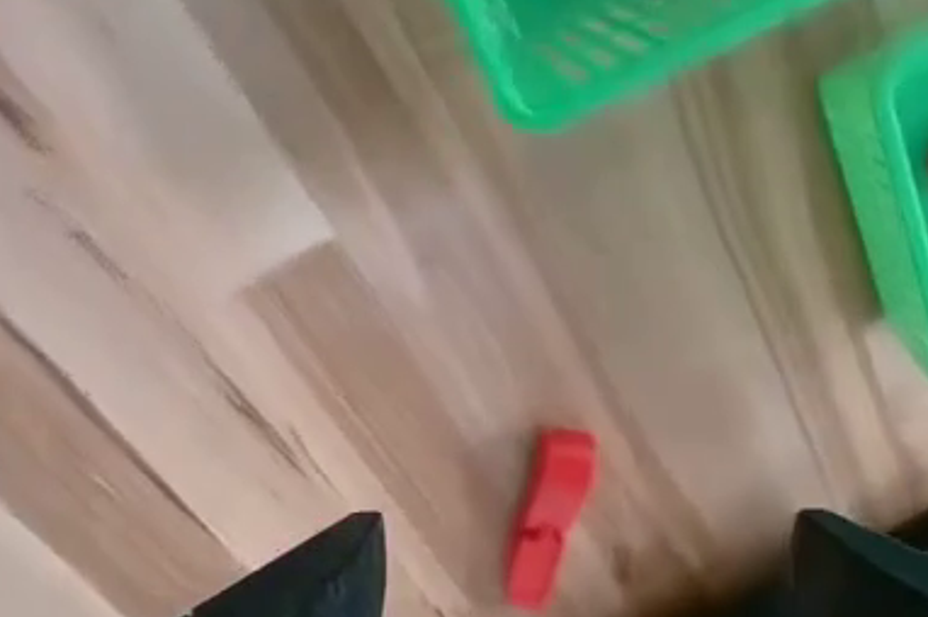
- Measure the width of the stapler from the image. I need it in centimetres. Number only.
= 2.1
